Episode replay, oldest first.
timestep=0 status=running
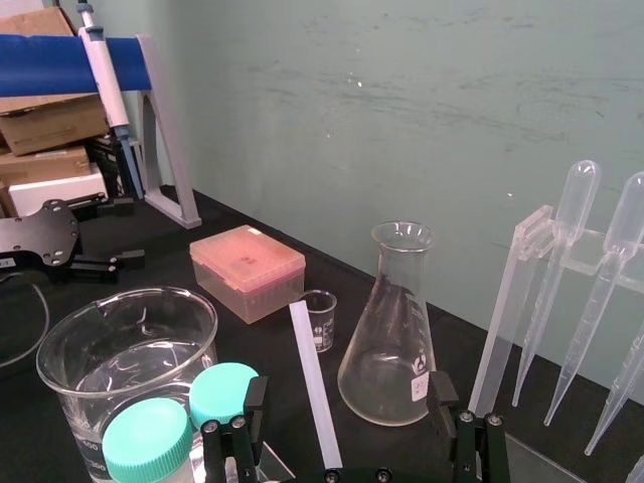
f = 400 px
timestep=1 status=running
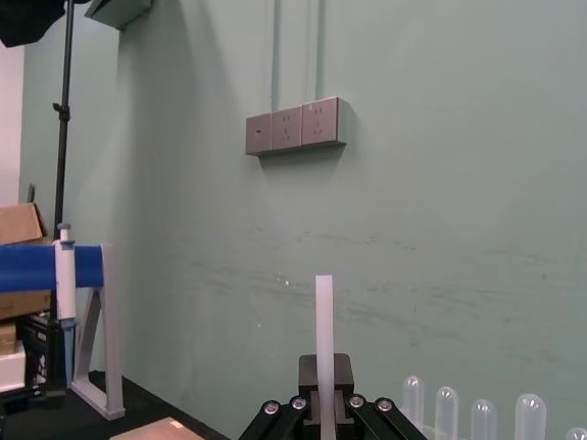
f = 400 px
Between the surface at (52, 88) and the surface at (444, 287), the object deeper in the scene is the surface at (52, 88).
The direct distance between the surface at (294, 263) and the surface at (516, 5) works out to 59.9 cm.
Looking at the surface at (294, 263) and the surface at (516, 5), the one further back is the surface at (294, 263).
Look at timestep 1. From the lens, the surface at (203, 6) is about 111.8 cm away.
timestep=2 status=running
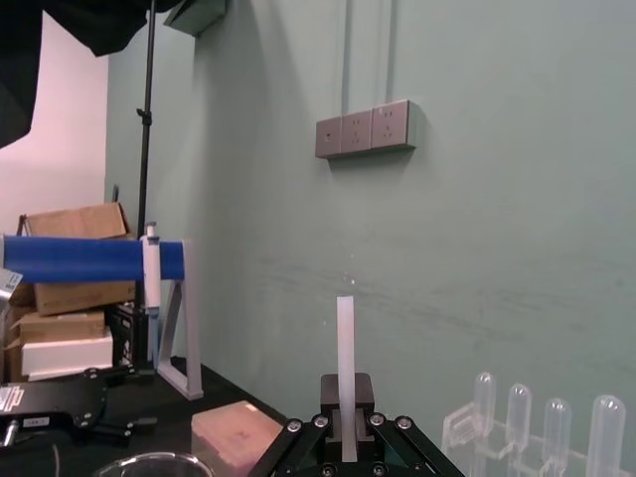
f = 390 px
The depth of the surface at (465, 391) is 69.4 cm.
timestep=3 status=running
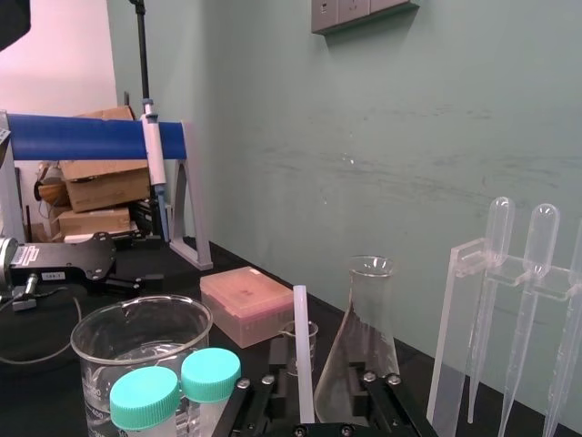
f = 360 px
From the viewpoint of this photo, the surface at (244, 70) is 111.1 cm away.
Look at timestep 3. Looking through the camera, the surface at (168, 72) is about 157.5 cm away.
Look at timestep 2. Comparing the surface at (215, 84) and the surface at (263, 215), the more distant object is the surface at (215, 84).
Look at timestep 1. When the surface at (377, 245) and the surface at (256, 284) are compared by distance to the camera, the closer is the surface at (377, 245).
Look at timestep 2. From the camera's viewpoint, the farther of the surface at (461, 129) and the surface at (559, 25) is the surface at (461, 129).
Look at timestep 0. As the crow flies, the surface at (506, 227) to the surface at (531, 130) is 15.3 cm.
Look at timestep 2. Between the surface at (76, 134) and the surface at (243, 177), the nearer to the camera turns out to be the surface at (243, 177).
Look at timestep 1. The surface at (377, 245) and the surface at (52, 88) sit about 196.5 cm from each other.
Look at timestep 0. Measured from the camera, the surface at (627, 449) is 29.4 cm away.
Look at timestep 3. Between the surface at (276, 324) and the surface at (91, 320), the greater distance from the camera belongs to the surface at (276, 324).
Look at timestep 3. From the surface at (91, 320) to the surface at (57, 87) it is 245.2 cm.
